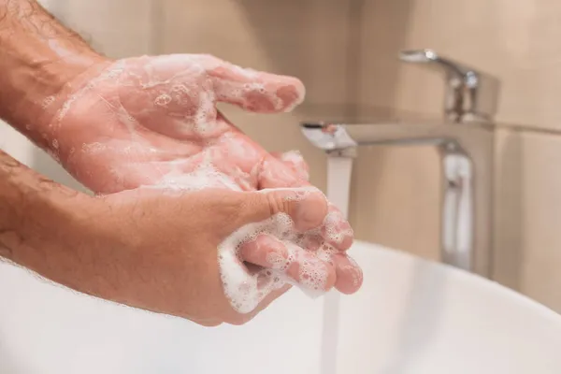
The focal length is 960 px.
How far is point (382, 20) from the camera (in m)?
1.098
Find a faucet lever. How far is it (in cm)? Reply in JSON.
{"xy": [461, 87], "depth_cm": 82.8}
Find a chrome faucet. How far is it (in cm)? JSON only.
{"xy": [454, 152], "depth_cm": 80.4}
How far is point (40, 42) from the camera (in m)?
0.762
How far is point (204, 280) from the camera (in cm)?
58.7
